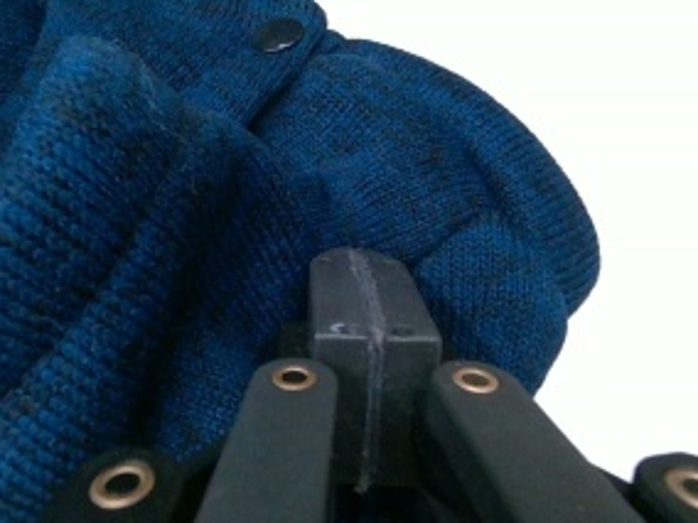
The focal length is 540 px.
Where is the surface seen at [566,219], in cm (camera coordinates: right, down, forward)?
(4.5, -0.9, 11.6)

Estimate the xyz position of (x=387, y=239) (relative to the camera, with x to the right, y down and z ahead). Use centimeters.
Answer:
(0.7, -0.5, 11.1)

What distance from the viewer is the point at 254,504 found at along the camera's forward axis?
5.0cm

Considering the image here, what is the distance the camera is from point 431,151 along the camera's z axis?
121 millimetres

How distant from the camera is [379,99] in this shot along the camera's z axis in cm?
12.7

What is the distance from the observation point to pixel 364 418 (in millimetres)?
80

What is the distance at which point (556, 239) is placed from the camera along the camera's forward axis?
115 mm

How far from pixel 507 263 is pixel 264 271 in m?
0.05

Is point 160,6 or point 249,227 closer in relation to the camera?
point 249,227

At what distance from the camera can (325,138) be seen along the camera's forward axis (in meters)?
0.12

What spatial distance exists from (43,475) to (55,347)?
0.76 inches

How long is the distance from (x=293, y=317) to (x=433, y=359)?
1.39 inches

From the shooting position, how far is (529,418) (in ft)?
0.22

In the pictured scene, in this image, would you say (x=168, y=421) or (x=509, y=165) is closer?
(x=168, y=421)

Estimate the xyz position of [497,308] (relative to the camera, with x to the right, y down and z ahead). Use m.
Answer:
(0.027, 0.009, 0.103)

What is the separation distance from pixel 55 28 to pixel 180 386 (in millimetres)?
107

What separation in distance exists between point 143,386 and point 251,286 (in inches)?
1.06

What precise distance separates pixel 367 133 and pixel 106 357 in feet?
0.24

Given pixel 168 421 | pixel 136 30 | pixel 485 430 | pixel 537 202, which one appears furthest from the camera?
pixel 136 30

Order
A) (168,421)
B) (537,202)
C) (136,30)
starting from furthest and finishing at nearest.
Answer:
1. (136,30)
2. (537,202)
3. (168,421)

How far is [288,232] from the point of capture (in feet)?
0.34

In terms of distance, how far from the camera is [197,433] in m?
0.09

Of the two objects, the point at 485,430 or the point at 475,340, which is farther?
the point at 475,340
